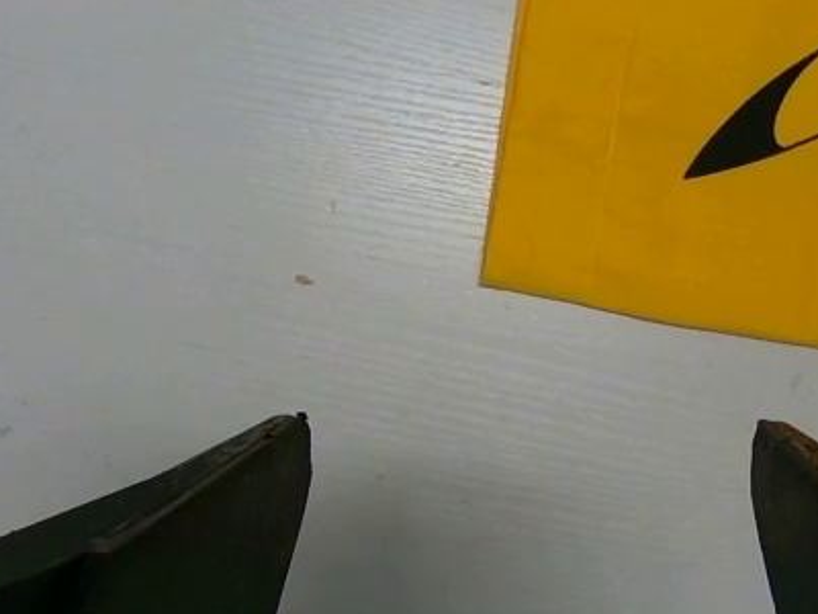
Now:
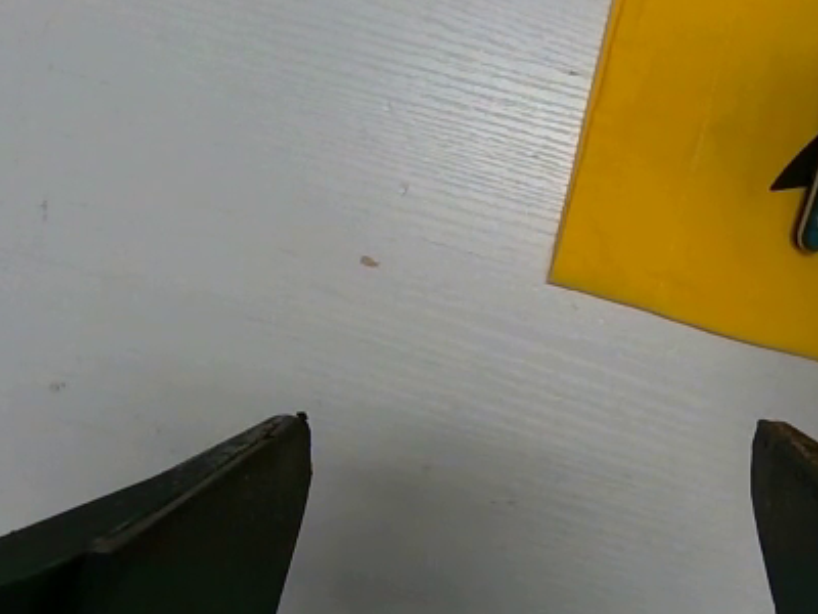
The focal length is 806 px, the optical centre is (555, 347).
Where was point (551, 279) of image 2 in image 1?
[482, 281]
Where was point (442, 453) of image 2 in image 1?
[393, 459]
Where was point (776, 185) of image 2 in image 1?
[689, 173]
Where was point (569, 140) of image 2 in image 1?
[488, 146]
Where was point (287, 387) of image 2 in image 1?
[234, 410]
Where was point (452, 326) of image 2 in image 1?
[392, 335]
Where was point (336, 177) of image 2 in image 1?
[264, 201]
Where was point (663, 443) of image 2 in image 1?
[606, 429]
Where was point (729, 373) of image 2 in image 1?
[662, 356]
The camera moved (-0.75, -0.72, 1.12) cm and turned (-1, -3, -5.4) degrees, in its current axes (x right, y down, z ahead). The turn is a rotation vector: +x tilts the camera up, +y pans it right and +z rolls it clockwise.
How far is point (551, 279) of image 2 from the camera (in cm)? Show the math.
Match in image 1: (482, 281)
Lens distortion: small
Corrected for the turn = (482, 281) rotated by (1, 3, 5.4) degrees = (531, 262)
Parallax in x = 531 - 551 = -20 px
Pixels from centre = 531 - 555 = -24 px
Depth = (focal length * move right - pixels from centre * move ahead) / parallax = (806 * (-0.75) - (-24) * 1.12) / (-20) = (-604.5 - (-26.88)) / (-20) = -577.62 / (-20) = 28.9 cm
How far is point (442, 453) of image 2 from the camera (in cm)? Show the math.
Match in image 1: (393, 459)
Lens distortion: small
Corrected for the turn = (393, 459) rotated by (1, 3, 5.4) degrees = (428, 430)
Parallax in y = 430 - 453 = -23 px
Pixels from centre = 430 - 347 = 83 px
Depth = (focal length * move down - pixels from centre * move ahead) / parallax = (806 * (-0.72) - 83 * 1.12) / (-23) = (-580.32 - 92.96) / (-23) = -673.28 / (-23) = 29.3 cm
